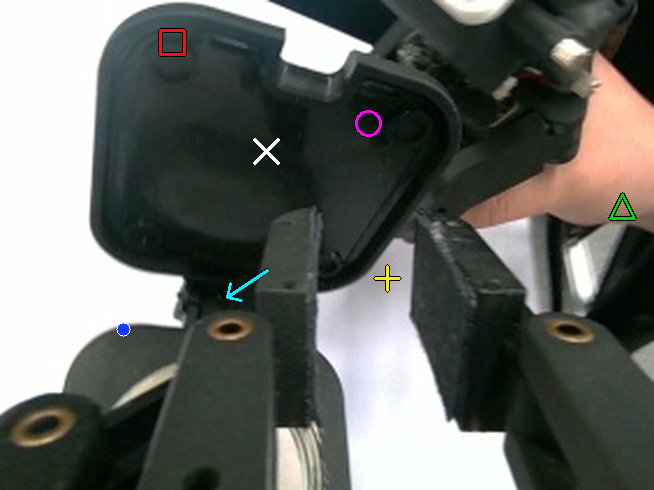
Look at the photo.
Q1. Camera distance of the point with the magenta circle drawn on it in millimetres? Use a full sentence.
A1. The point with the magenta circle drawn on it lies at roughly 105mm from the camera.

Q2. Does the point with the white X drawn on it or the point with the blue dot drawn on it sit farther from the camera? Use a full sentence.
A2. In terms of distance to the camera, between the point with the white X drawn on it and the point with the blue dot drawn on it the larger belongs to the point with the blue dot drawn on it.

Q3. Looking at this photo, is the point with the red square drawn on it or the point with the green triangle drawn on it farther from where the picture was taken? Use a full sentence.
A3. Out of the point with the red square drawn on it and the point with the green triangle drawn on it, the one further from the camera is the point with the green triangle drawn on it.

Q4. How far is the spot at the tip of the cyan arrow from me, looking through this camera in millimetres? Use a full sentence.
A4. The spot at the tip of the cyan arrow appears at a camera distance of 135mm.

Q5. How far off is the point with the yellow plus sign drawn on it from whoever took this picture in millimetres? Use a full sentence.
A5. The z-distance from the camera to the point with the yellow plus sign drawn on it is 280mm.

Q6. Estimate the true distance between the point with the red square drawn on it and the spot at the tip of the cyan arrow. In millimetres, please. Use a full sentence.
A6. The Euclidean distance from the point with the red square drawn on it to the spot at the tip of the cyan arrow measures 68mm.

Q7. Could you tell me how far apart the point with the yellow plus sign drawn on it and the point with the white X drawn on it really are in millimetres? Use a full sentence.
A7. The distance of the point with the yellow plus sign drawn on it from the point with the white X drawn on it is about 182mm.

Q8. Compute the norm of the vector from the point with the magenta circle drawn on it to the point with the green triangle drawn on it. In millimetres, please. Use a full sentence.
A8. The distance of the point with the magenta circle drawn on it from the point with the green triangle drawn on it is about 146mm.

